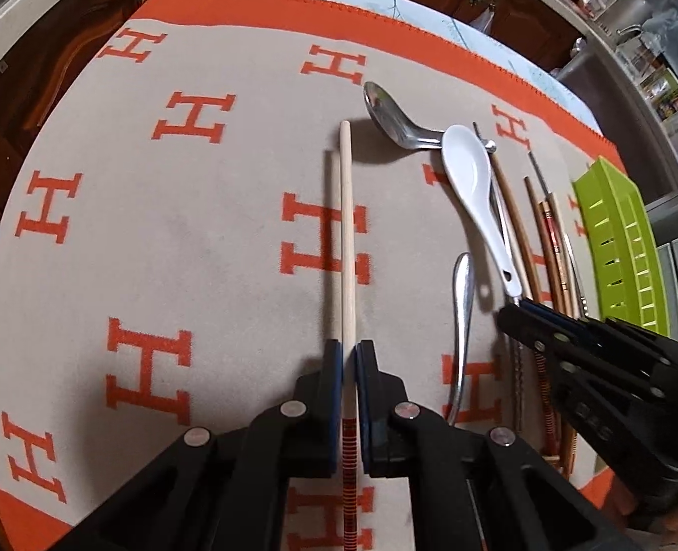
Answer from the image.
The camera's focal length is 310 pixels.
- the orange-and-beige H-patterned cloth at (224, 244) z distance from camera: 14.5 centimetres
- dist the surface at (407, 304) to the orange-and-beige H-patterned cloth at (224, 244): 9.9 centimetres
- farther from camera (the surface at (407, 304) vs the surface at (475, 85)): the surface at (475, 85)
- the surface at (107, 343) vs the surface at (211, 189) farther: the surface at (211, 189)
- nearest to cam (the surface at (532, 243)|the surface at (293, 201)): the surface at (293, 201)
- depth to the surface at (255, 379): 13.2 centimetres
